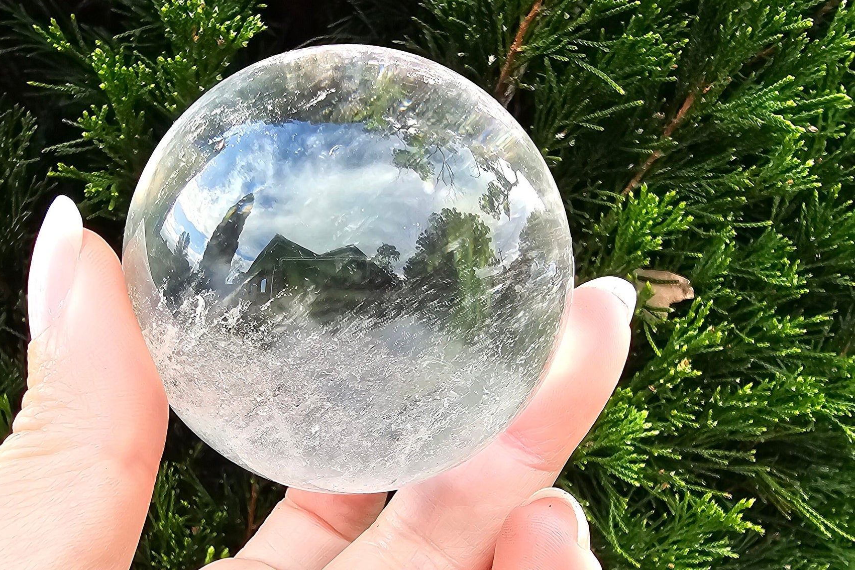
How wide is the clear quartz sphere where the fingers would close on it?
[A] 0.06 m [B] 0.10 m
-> A
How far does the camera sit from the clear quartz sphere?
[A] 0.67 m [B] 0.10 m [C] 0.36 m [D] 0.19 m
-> D
